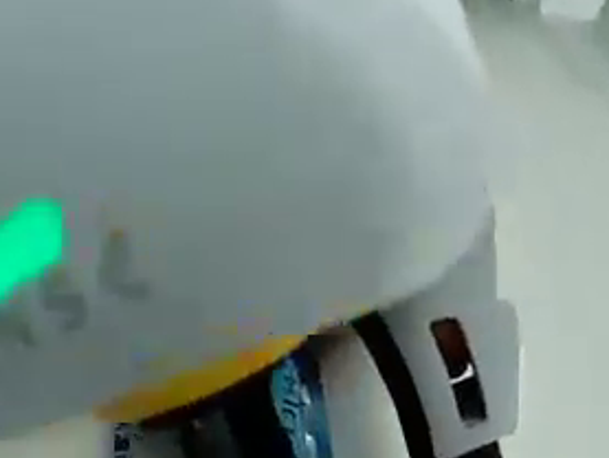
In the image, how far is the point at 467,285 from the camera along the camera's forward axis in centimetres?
8.4

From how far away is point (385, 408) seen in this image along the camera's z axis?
214mm

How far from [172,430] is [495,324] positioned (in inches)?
2.95

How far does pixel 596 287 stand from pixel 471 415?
207mm

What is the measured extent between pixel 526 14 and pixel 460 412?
55.1 centimetres

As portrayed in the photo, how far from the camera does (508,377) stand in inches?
3.40

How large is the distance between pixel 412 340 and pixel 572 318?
19.8 centimetres

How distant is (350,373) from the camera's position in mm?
228

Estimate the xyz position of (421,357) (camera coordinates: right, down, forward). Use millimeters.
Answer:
(23, 25, 86)

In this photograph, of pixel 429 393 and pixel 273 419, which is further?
pixel 273 419

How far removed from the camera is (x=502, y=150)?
0.321 meters

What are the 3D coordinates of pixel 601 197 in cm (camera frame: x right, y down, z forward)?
(20.9, -3.6, 28.8)

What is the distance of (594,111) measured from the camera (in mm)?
355

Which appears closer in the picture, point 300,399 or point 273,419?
point 273,419

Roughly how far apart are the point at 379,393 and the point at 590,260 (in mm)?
162

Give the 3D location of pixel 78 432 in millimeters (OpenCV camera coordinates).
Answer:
(-137, 104, 227)

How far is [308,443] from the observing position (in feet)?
0.668

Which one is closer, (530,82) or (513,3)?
(530,82)

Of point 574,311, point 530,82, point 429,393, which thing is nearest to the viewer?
point 429,393

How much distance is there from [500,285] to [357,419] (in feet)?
0.375

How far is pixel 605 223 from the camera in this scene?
272mm

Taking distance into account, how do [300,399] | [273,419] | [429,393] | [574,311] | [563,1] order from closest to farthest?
1. [429,393]
2. [273,419]
3. [300,399]
4. [574,311]
5. [563,1]

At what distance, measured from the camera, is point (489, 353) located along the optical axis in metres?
0.086
